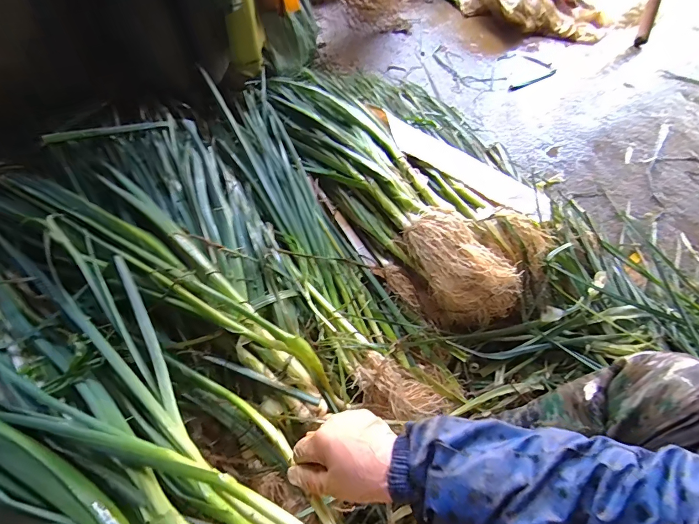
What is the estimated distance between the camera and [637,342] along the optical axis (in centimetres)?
73.2

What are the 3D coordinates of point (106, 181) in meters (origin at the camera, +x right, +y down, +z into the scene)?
(-0.396, -0.132, 0.608)

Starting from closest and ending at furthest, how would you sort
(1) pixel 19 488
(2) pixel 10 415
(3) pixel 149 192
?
(1) pixel 19 488
(2) pixel 10 415
(3) pixel 149 192

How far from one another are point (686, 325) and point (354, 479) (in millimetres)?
846

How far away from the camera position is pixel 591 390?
1.499 ft

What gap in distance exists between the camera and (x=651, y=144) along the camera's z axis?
4.230 feet

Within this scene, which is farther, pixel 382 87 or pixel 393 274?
pixel 382 87

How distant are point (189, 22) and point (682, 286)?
1351 millimetres

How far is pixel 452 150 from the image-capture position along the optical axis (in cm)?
97.2

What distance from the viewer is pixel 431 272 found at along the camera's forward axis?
0.640m

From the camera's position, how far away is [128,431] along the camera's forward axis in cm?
38.8

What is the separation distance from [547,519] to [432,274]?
40.4 centimetres

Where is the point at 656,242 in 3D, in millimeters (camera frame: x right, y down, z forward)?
(849, -53, 1030)

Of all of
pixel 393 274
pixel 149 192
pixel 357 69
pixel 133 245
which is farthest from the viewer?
pixel 357 69

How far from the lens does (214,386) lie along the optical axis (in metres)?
0.447

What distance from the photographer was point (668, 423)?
379 millimetres

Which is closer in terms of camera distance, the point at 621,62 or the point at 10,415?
the point at 10,415

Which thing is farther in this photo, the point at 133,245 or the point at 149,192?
the point at 149,192

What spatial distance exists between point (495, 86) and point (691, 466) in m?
1.481

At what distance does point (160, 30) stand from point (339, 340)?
2.681 feet

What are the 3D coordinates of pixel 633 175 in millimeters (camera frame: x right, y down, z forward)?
(908, -276, 1190)

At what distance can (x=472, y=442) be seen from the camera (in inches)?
12.38

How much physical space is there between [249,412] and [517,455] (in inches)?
10.90
